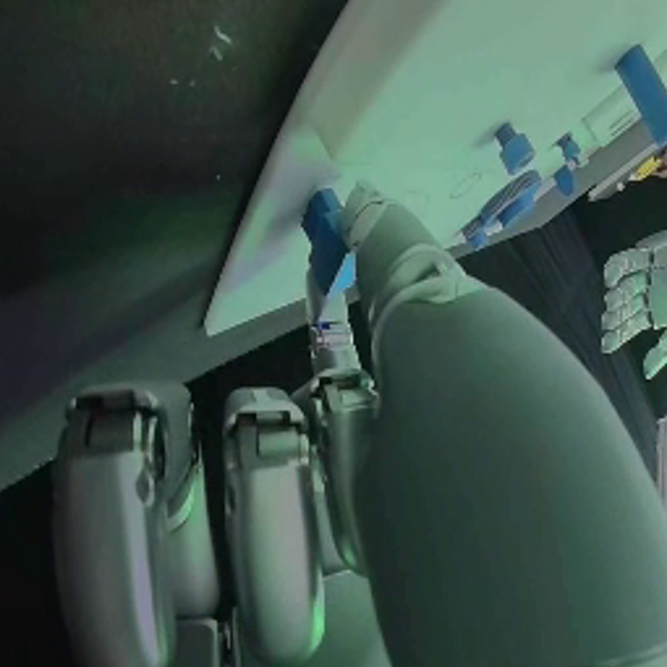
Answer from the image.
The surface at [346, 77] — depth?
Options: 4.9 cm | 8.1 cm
8.1 cm
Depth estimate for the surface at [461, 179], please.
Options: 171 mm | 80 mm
171 mm
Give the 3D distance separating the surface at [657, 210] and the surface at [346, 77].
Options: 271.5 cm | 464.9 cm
271.5 cm
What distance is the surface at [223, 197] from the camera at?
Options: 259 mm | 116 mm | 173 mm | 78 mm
116 mm
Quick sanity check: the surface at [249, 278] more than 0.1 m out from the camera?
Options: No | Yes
Yes
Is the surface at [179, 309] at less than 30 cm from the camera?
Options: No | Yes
Yes
